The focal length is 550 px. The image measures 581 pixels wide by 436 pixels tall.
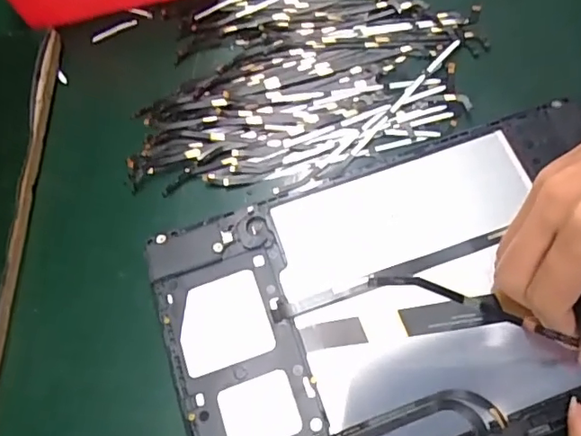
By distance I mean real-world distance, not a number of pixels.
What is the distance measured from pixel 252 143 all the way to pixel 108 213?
3.62 inches

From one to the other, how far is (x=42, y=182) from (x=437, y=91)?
0.241m

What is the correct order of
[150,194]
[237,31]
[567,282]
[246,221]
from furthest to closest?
1. [237,31]
2. [150,194]
3. [246,221]
4. [567,282]

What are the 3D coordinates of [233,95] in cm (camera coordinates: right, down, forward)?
(-3.5, -7.5, 34.1)

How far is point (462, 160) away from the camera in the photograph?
29.2 centimetres

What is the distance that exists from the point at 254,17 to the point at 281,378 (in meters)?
0.240

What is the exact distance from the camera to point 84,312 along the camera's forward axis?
297 mm

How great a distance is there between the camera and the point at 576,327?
0.218 meters

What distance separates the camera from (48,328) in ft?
0.969

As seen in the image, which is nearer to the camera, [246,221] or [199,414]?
[199,414]

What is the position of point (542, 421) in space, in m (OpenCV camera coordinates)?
(0.108, 0.087, 0.229)

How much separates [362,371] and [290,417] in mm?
37

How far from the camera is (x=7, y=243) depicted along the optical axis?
0.312m

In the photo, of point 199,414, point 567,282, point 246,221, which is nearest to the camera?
point 567,282

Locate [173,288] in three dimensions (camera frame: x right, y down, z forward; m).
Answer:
(-0.057, 0.034, 0.271)

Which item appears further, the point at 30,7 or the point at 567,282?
the point at 30,7

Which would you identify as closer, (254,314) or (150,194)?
(254,314)

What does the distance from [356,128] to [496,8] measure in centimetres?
12.9

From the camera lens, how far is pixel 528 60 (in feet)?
1.092

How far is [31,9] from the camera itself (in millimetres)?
373

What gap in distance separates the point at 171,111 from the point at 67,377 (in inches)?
6.48

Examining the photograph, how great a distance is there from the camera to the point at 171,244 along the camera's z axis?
27.9 centimetres

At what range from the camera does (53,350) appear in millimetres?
292
